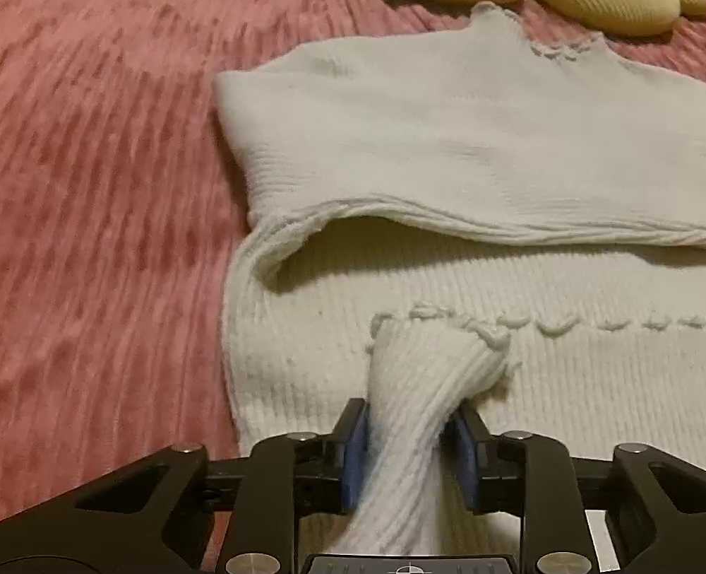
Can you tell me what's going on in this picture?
A black gripper is pinching part of a cream knit garment that lies folded on a pink ridged cloth, with something yellow partly visible at the top.
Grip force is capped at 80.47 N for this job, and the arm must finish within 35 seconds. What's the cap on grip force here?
The grip force is capped at 80.47 N.
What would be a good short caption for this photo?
Gripper pinching a cream knit garment
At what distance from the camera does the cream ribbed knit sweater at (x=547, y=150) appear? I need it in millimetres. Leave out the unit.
271
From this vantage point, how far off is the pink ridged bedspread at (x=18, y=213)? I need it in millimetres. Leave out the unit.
243
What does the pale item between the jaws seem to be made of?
It seems to be made of a soft ribbed knit fabric.
